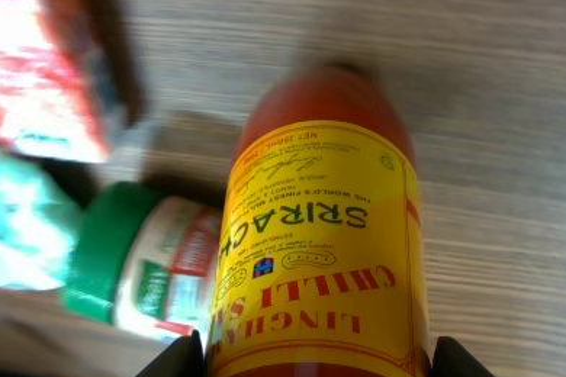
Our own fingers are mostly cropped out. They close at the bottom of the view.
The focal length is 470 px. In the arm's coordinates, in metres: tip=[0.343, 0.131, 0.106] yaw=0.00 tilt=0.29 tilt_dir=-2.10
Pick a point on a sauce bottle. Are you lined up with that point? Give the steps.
Sauce bottle: pixel (318, 363)
Spot straight below the gripper: (365, 90)
Error right in the picture ≈ 0.002 m
Error up in the picture ≈ 0.016 m (as if seen from straight overhead; perspective puts the point's pixel below the landing spot)
Picture right, in the arm's axes = (cos(yaw), sin(yaw)) = (cos(0.00), sin(0.00)) = (1.000, 0.000)
Picture up, in the arm's axes = (-sin(yaw), cos(yaw)) = (0.000, 1.000)
Move = error right · picture right + error up · picture up = 0.002 · (1.000, 0.000) + 0.016 · (0.000, 1.000) = (0.002, 0.016) m
Target = tip + move = (0.343, 0.131) + (0.002, 0.016) = (0.345, 0.147) m
Distance to move = √(0.002² + 0.016²) = 0.016 m
Lined up (within 0.02 m)? 0.016 < 0.02, so yes
